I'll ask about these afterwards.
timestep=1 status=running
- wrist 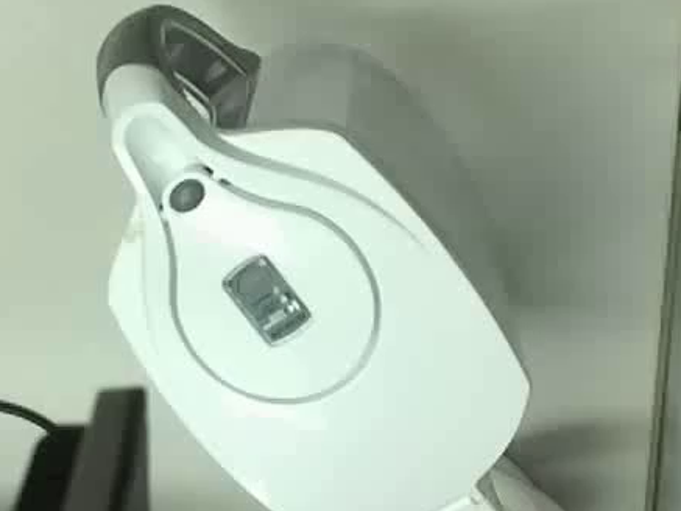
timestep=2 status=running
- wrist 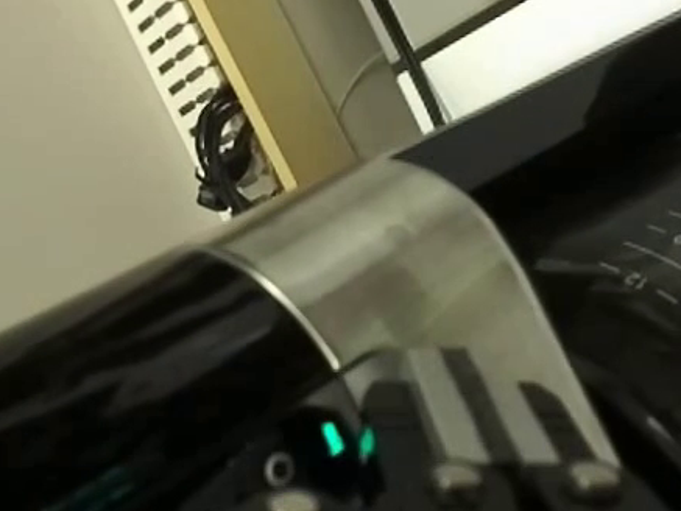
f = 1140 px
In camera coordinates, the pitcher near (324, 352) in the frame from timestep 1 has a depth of 47.5 cm.
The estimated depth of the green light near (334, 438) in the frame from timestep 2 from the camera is 17.1 cm.
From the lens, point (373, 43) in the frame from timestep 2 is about 71.2 cm away.
